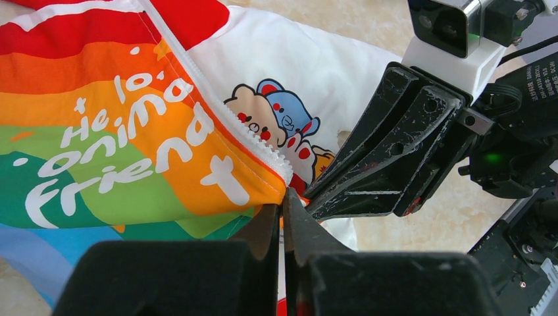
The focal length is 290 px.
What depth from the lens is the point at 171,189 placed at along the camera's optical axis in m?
0.18

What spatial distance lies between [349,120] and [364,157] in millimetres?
182

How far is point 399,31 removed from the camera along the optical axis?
0.48m

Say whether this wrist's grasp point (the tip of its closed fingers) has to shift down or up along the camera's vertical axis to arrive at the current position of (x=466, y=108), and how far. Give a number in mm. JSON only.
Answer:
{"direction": "up", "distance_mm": 50}

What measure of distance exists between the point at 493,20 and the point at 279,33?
26.3 centimetres

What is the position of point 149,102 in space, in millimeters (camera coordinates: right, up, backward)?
(-108, 45, -228)

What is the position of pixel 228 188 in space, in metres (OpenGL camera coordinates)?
(-0.032, -0.017, -0.163)

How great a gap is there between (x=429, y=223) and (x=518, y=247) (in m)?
0.16

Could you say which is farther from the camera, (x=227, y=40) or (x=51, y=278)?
(x=227, y=40)

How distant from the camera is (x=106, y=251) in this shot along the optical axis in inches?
1.34

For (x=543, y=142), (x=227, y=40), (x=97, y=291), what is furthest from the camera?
(x=227, y=40)

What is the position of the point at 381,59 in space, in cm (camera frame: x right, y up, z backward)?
(14.8, 14.9, -42.9)

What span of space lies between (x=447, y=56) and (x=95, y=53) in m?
0.29

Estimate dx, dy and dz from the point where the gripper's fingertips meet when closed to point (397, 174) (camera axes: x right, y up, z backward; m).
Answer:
(0.083, 0.007, -0.059)

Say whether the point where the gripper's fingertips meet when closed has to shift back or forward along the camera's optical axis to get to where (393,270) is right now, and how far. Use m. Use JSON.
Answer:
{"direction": "back", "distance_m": 0.117}

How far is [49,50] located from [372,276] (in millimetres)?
337

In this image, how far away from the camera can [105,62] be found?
25.4 centimetres

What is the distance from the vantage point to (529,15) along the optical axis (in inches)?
5.67

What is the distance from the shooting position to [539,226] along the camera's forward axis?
0.44m

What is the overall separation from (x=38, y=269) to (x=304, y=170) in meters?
0.24

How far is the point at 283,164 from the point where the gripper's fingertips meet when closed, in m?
0.02

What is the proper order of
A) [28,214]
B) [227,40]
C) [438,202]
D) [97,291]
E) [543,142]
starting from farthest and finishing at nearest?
[438,202], [227,40], [543,142], [28,214], [97,291]

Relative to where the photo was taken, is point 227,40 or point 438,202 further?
point 438,202

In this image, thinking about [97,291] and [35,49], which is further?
[35,49]

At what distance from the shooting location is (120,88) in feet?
0.79

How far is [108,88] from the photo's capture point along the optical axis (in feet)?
0.80

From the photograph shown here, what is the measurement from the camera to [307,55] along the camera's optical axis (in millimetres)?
376
